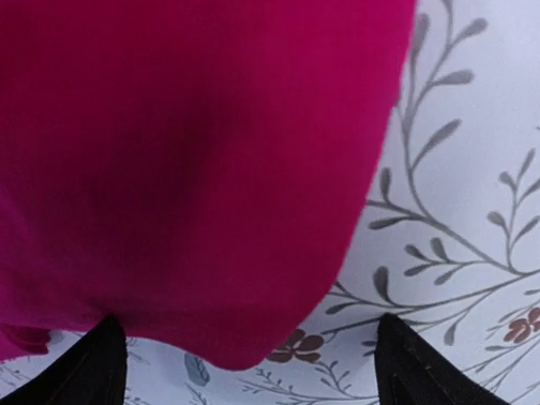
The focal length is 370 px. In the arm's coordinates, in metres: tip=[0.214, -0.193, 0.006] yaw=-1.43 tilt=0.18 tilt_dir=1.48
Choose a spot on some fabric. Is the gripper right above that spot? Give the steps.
Fabric: at (153, 85)
Where the gripper would land: (252, 332)
Offset right in the picture: about -0.020 m
Offset up in the picture: about 0.068 m
Picture right, in the arm's axes = (cos(yaw), sin(yaw)) = (cos(-1.43), sin(-1.43)) = (0.140, -0.990)
Picture up, in the arm's axes = (-sin(yaw), cos(yaw)) = (0.990, 0.140)
Move = offset right * picture right + offset up * picture up = -0.020 * (0.140, -0.990) + 0.068 * (0.990, 0.140) = (0.065, 0.029) m
New position = tip + move = (0.214, -0.193) + (0.065, 0.029) = (0.279, -0.164) m
Length of the move = sqrt(0.065^2 + 0.029^2) = 0.071 m
Lined up (within 0.02 m)? 0.071 >= 0.02, so no
